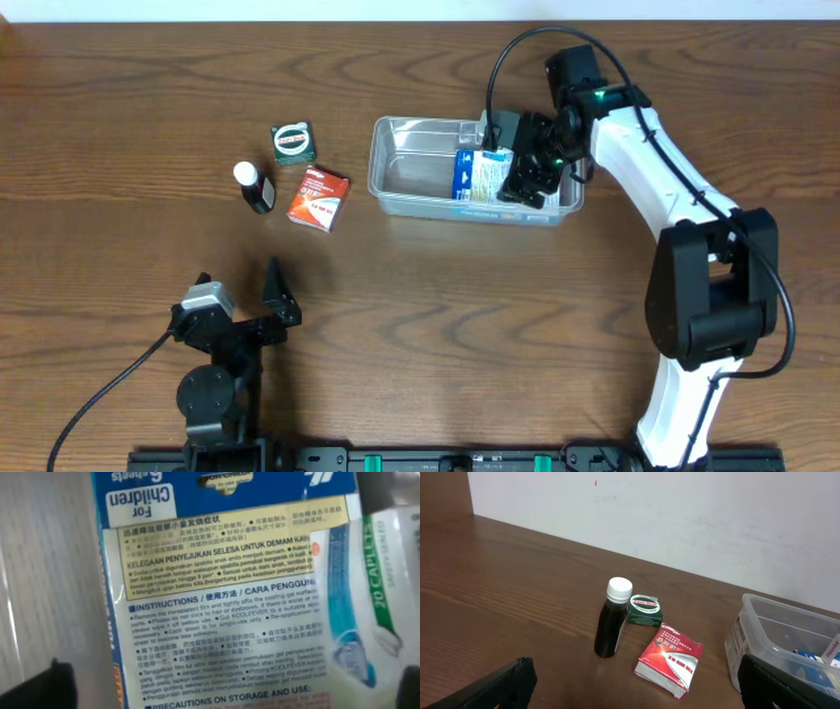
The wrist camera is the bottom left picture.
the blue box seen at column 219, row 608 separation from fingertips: 1.8 inches
